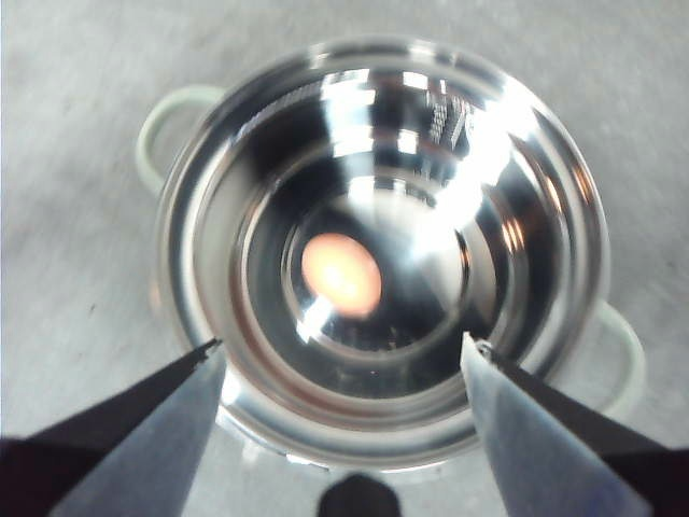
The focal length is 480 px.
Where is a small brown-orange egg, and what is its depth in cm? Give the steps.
Pixel: (340, 271)
Endpoints: (307, 245), (378, 301)
Size in the image = √((378 - 307)² + (301 - 245)²) = 90 px
True size ≈ 6.5 cm
Distance = focal length × true size / size in the image = 480 × 6.5 / 90 = 34.7 cm
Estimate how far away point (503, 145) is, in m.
0.268
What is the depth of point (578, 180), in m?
0.248
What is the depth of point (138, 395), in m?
0.079
